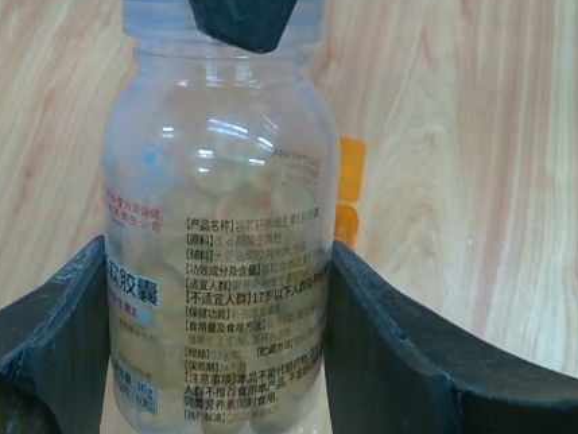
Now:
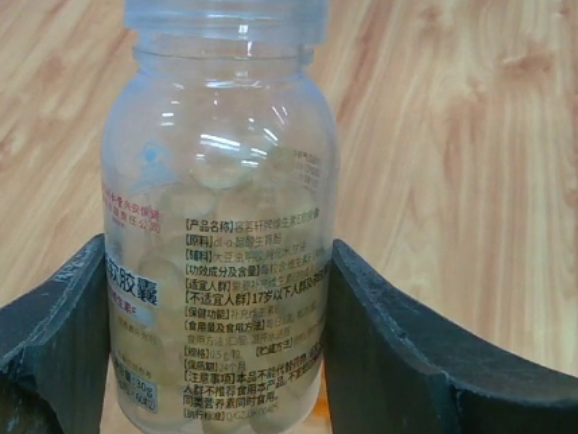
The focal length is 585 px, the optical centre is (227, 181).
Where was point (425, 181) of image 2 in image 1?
[439, 17]
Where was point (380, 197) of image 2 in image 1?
[390, 39]
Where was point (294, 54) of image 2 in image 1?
moved
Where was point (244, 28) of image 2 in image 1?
moved
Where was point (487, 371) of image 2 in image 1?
on the gripper
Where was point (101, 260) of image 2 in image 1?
on the gripper
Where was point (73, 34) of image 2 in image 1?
out of view
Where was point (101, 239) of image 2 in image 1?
on the gripper
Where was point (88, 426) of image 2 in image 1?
on the gripper
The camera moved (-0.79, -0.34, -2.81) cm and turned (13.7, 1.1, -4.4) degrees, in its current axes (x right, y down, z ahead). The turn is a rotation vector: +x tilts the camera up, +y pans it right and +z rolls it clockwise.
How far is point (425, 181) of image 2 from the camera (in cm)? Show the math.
In image 1: (439, 17)
Lens distortion: small
With the camera's turn undone = (439, 17) rotated by (-13.7, -1.1, 4.4) degrees = (426, 177)
Shift in y = 177 - 181 = -4 px, too small to triangulate
Depth ≈ 45.4 cm
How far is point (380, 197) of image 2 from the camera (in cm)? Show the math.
In image 1: (390, 39)
Lens distortion: small
With the camera's turn undone = (390, 39) rotated by (-13.7, -1.1, 4.4) degrees = (379, 194)
Shift in y = 194 - 197 = -3 px, too small to triangulate
Depth ≈ 45.1 cm
